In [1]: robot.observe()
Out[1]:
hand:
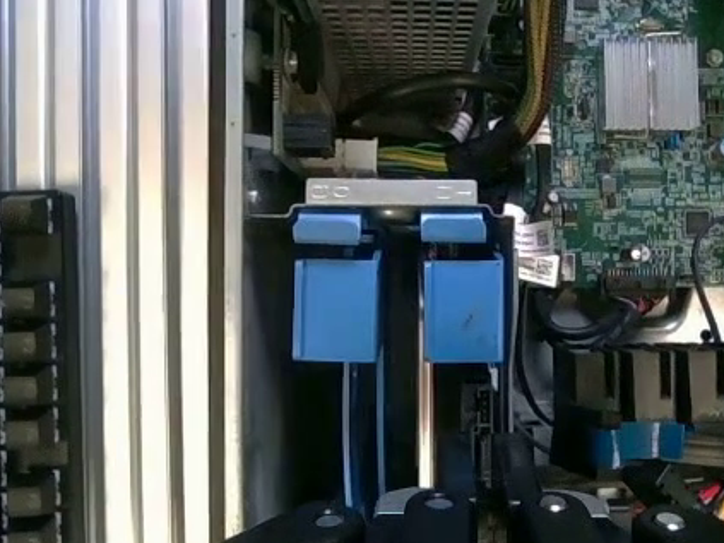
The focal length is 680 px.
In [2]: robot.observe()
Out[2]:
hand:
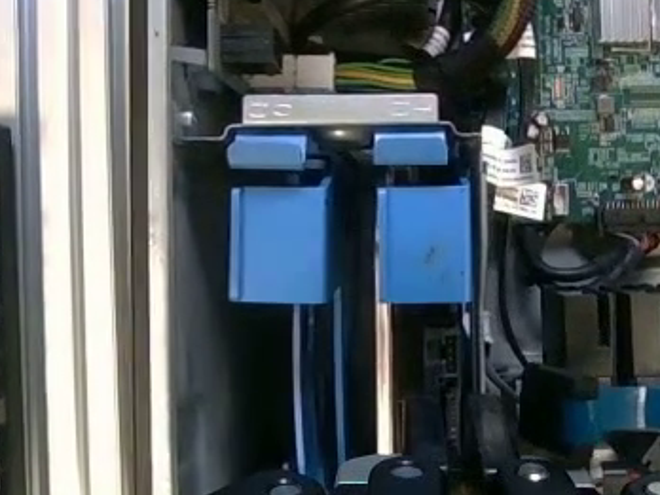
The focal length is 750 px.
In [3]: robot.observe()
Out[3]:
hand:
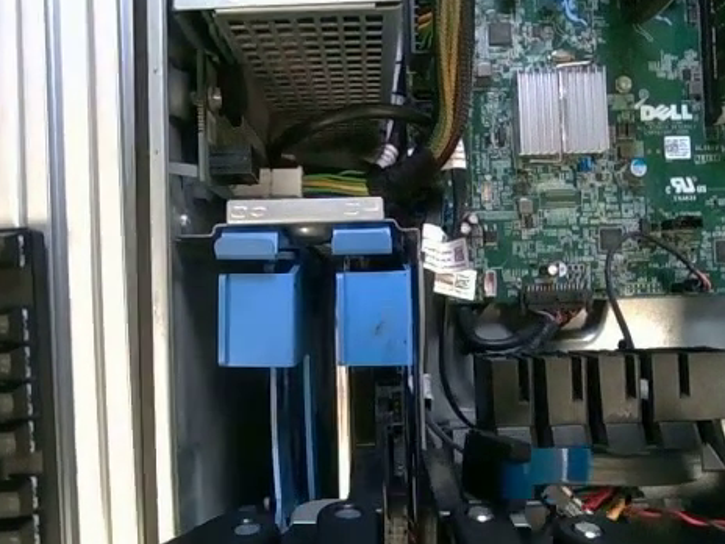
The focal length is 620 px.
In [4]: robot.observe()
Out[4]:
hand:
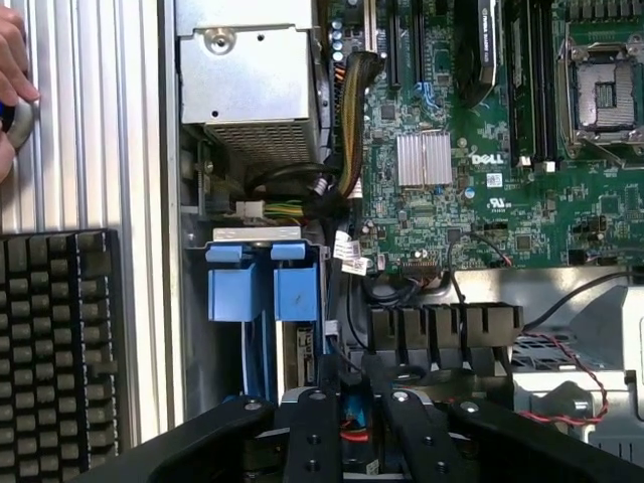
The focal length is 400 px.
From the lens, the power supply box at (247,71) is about 0.192 m away.
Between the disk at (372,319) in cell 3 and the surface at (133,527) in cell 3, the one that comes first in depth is the disk at (372,319) in cell 3.
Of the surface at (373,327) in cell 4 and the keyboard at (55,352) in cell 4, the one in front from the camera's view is the surface at (373,327) in cell 4.
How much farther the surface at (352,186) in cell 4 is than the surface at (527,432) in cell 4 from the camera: 0.181 m.
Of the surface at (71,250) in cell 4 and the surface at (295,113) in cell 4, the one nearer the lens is the surface at (295,113) in cell 4.
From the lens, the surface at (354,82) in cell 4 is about 0.255 m away.
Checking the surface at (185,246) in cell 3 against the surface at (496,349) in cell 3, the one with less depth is the surface at (185,246) in cell 3.
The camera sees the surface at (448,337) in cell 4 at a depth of 0.259 m.
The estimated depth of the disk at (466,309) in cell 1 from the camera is 0.174 m.
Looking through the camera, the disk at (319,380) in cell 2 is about 0.206 m away.
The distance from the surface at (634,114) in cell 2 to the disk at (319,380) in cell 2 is 0.179 m.
